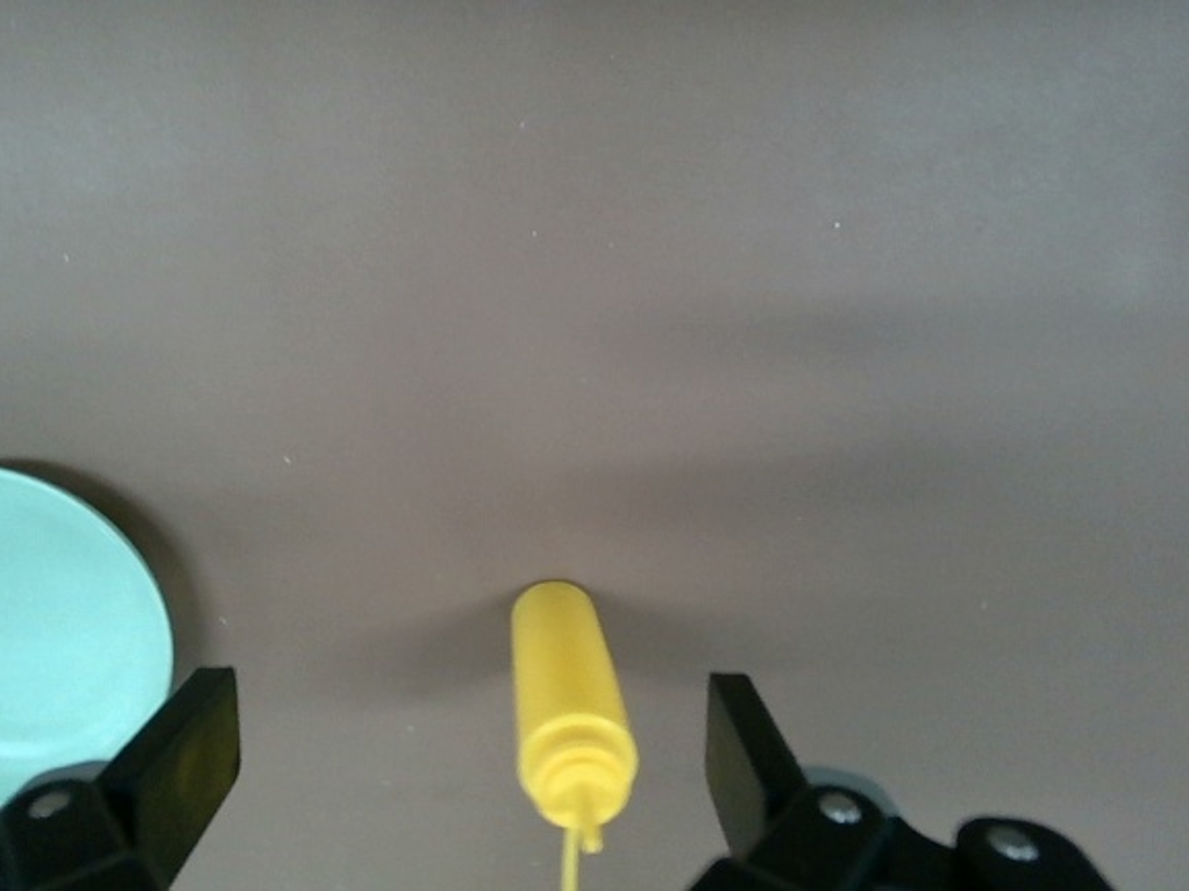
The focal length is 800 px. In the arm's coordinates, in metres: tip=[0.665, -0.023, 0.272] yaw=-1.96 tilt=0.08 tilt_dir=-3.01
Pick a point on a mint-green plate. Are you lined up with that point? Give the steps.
Mint-green plate: pixel (17, 613)
Where the gripper would land: (489, 417)
Gap right in the image ≈ -0.264 m
Gap up in the image ≈ -0.105 m
Image right, in the arm's axes = (cos(yaw), sin(yaw)) = (cos(-1.96), sin(-1.96)) = (-0.379, -0.925)
Image up, in the arm's axes = (-sin(yaw), cos(yaw)) = (0.925, -0.379)
Move = gap right · image right + gap up · image up = -0.264 · (-0.379, -0.925) + (-0.105) · (0.925, -0.379) = (0.003, 0.284) m
New position = tip + move = (0.665, -0.023) + (0.003, 0.284) = (0.668, 0.261) m
Distance to move = √(0.003² + 0.284²) = 0.284 m
Lined up (within 0.02 m)? 0.284 ≥ 0.02, so no
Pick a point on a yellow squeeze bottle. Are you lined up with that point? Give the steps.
Yellow squeeze bottle: pixel (576, 741)
Where the gripper would land: (489, 417)
Gap right in the image ≈ 0.033 m
Gap up in the image ≈ -0.105 m
Image right, in the arm's axes = (cos(yaw), sin(yaw)) = (cos(-1.96), sin(-1.96)) = (-0.379, -0.925)
Image up, in the arm's axes = (-sin(yaw), cos(yaw)) = (0.925, -0.379)
Move = gap right · image right + gap up · image up = 0.033 · (-0.379, -0.925) + (-0.105) · (0.925, -0.379) = (-0.110, 0.009) m
New position = tip + move = (0.665, -0.023) + (-0.110, 0.009) = (0.555, -0.014) m
Distance to move = √((-0.110)² + 0.009²) = 0.110 m
Lined up (within 0.02 m)? 0.110 ≥ 0.02, so no
